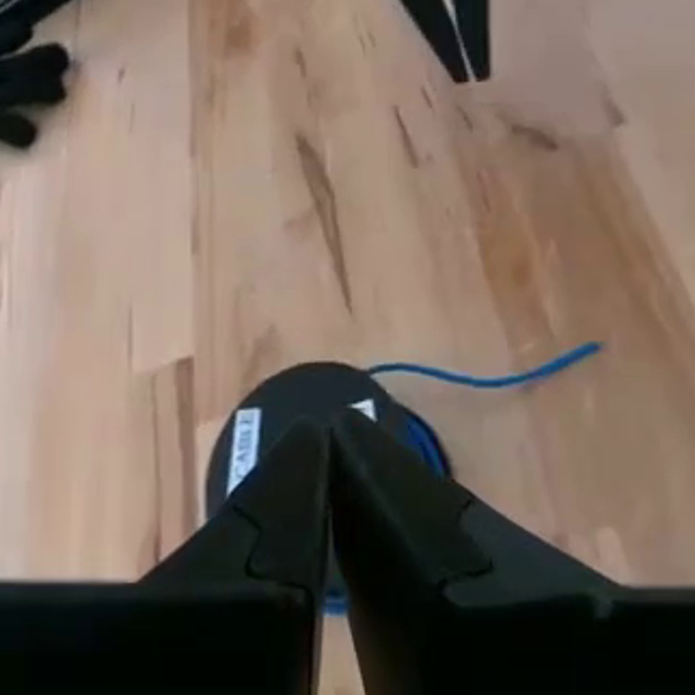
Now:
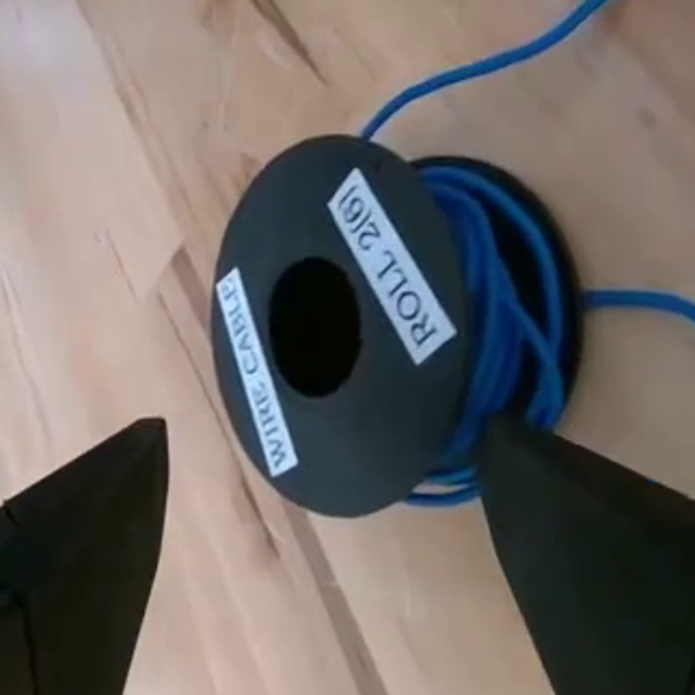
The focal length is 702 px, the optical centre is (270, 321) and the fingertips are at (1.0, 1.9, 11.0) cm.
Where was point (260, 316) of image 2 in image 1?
[264, 447]
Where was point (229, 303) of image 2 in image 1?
[244, 426]
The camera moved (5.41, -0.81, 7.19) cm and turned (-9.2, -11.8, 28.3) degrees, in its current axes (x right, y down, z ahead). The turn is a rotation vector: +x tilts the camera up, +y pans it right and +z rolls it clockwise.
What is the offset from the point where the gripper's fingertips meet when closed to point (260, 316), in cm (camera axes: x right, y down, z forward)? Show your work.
Match in image 1: (264, 447)
Lens distortion: small
Corrected for the turn = (264, 447) rotated by (9.2, 11.8, -28.3) degrees = (438, 291)
Parallax in x = 438 − 260 = 178 px
Pixels from centre = 438 − 270 = 168 px
Depth = (focal length × move right − pixels from centre × move ahead) / parallax = (702 × 5.41 − 168 × 7.19) / 178 = (3797.82 − 1207.92) / 178 = 2589.9 / 178 = 14.6 cm
Right of the camera = (x − centre x) × depth / focal length = (260 − 270) × 14.6 / 702 = -0.2 cm
Down from the camera = (y − centre y) × depth / focal length = (316 − 321) × 14.6 / 702 = -0.1 cm
Offset = (right, down, depth) − fingertips = (-0.2, -0.1, 14.6) − (1.0, 1.9, 11.0) = (-1.2, -2.0, 3.6) cm
If I closed now, would that point be between the fingertips? no
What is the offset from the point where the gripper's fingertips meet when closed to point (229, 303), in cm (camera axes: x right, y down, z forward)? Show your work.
Match in image 1: (244, 426)
Lens distortion: small
Corrected for the turn = (244, 426) rotated by (9.2, 11.8, -28.3) degrees = (410, 282)
Parallax in x = 410 − 229 = 181 px
Pixels from centre = 410 − 270 = 140 px
Depth = (focal length × move right − pixels from centre × move ahead) / parallax = (702 × 5.41 − 140 × 7.19) / 181 = (3797.82 − 1006.6) / 181 = 2791.22 / 181 = 15.4 cm
Right of the camera = (x − centre x) × depth / focal length = (229 − 270) × 15.4 / 702 = -0.9 cm
Down from the camera = (y − centre y) × depth / focal length = (303 − 321) × 15.4 / 702 = -0.4 cm
Offset = (right, down, depth) − fingertips = (-0.9, -0.4, 15.4) − (1.0, 1.9, 11.0) = (-1.9, -2.3, 4.4) cm
If I closed now, would that point be between the fingertips? no
